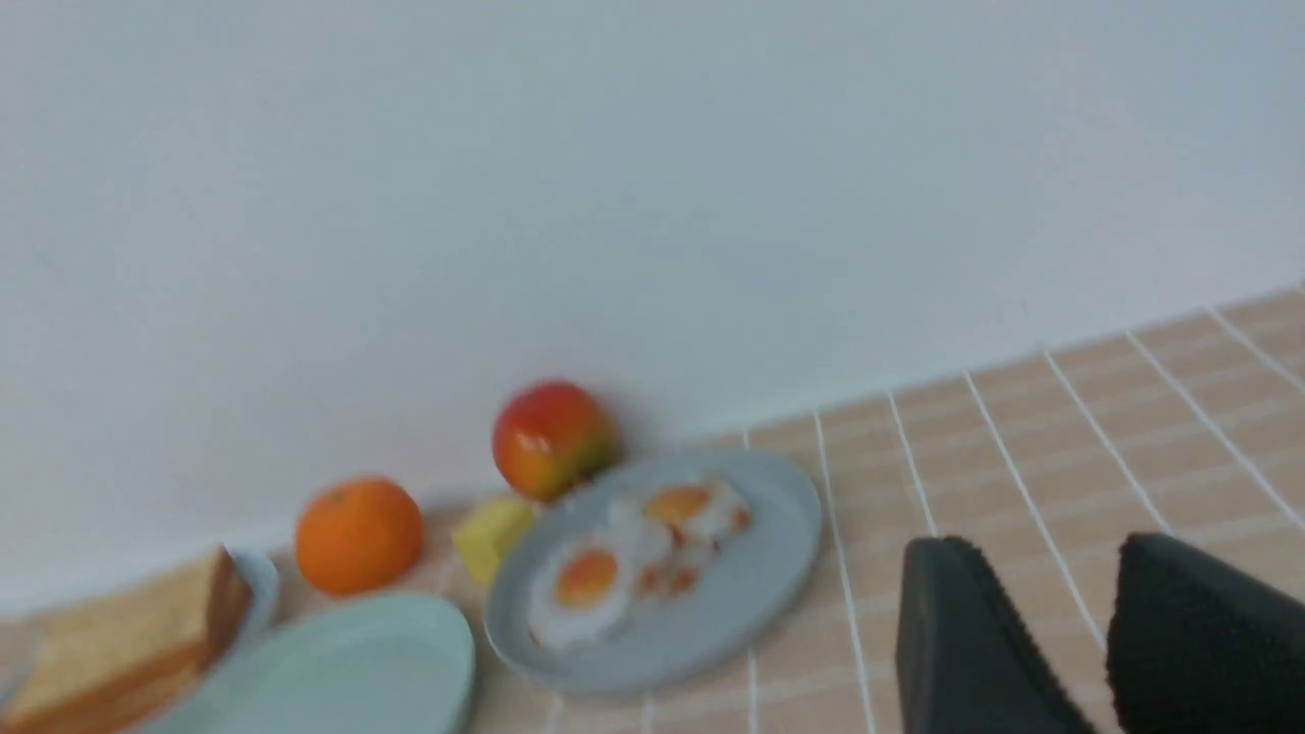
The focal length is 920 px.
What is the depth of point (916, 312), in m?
0.578
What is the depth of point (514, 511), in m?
0.550
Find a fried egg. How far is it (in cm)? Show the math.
Location: (605, 572)
Edge pixels: (531, 636), (665, 527)
Size in pixels = √((665 - 531)² + (636 - 527)²) = 173 px
True size ≈ 9.0 cm
Distance from the camera = focal length × true size / size in pixels = 920 × 9.0 / 173 = 47.9 cm
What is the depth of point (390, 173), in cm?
56.5
